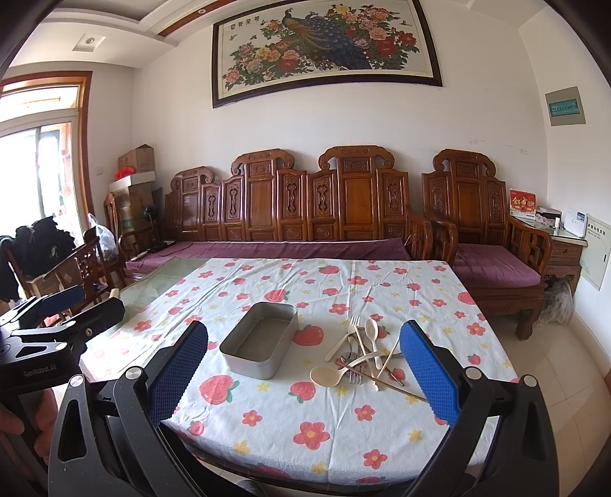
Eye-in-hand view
As far as I can tell, pixel 120,167 is 176 cm from the camera.
Pixel 270,118 and pixel 286,181 are 52 cm apart.
Pixel 193,356 sits 10 cm from the camera.
The range from the camera to pixel 270,118 is 155 cm.
